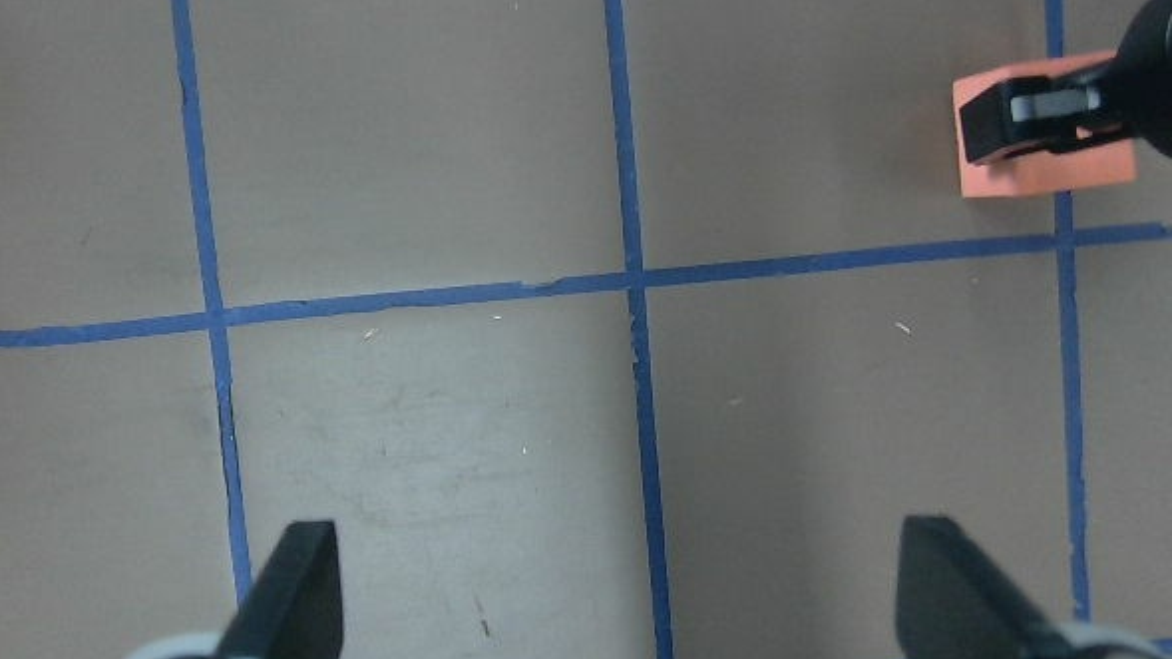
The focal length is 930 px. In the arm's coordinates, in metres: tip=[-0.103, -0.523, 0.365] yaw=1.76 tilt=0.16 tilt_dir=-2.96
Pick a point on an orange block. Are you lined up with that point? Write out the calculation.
Orange block: at (1033, 174)
Spot straight below the gripper: (587, 348)
Offset right in the image ~ 0.220 m
Offset up in the image ~ 0.089 m
Image right, in the arm's axes = (cos(yaw), sin(yaw)) = (cos(1.76), sin(1.76)) = (-0.188, 0.982)
Image up, in the arm's axes = (-sin(yaw), cos(yaw)) = (-0.982, -0.188)
Move = offset right * image right + offset up * image up = 0.220 * (-0.188, 0.982) + 0.089 * (-0.982, -0.188) = (-0.129, 0.199) m
Goal = tip + move = (-0.103, -0.523) + (-0.129, 0.199) = (-0.232, -0.324) m
Distance to move = sqrt((-0.129)**2 + 0.199**2) = 0.237 m
Lined up (within 0.02 m)? 0.237 >= 0.02, so no
